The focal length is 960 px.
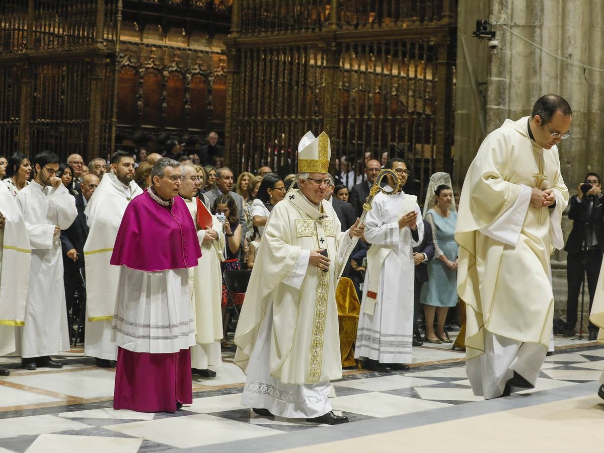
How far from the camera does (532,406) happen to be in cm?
518

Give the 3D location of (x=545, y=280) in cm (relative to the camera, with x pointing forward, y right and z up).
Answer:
(589, 150, -33)

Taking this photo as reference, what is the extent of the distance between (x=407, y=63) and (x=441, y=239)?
2355 millimetres

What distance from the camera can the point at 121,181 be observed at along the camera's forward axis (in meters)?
7.90

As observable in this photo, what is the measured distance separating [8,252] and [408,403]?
3.29 metres

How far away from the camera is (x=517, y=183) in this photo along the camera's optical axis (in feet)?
20.2

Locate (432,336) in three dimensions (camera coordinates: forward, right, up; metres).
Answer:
(9.87, 1.35, -1.13)

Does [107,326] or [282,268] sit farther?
[107,326]

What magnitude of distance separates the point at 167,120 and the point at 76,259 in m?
7.95

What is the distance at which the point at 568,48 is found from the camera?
10.5 meters

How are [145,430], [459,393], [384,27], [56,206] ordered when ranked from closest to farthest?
[145,430] < [459,393] < [56,206] < [384,27]

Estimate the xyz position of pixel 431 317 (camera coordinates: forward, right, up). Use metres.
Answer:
(9.87, 1.34, -0.94)

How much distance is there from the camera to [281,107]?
40.1ft

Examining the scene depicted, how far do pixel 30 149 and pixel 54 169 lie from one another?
6814mm

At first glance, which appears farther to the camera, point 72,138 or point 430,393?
point 72,138

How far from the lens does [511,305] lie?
19.3 feet

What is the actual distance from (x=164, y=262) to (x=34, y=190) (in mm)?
2460

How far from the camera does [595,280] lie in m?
9.97

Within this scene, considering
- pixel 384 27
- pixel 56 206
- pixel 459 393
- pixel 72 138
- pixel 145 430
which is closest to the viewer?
pixel 145 430

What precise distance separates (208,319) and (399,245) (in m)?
1.94

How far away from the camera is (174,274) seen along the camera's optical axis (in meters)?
6.06

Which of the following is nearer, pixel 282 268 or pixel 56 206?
pixel 282 268

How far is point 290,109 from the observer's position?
12159 millimetres
